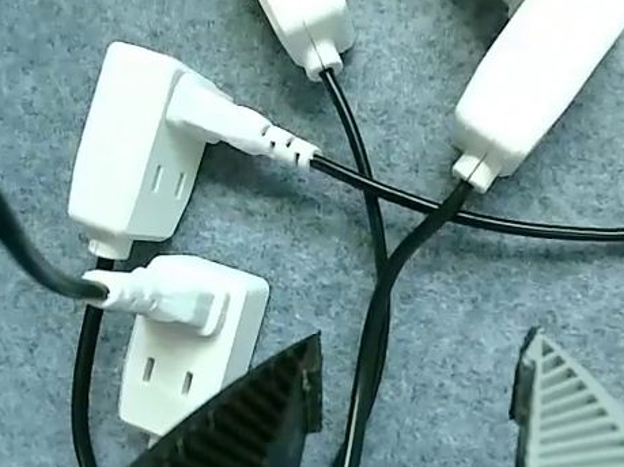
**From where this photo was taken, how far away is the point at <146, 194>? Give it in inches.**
6.5 inches.

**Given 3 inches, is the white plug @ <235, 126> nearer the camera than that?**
No.

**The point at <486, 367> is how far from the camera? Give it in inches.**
6.2 inches.

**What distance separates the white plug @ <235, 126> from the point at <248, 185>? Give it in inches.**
1.0 inches.

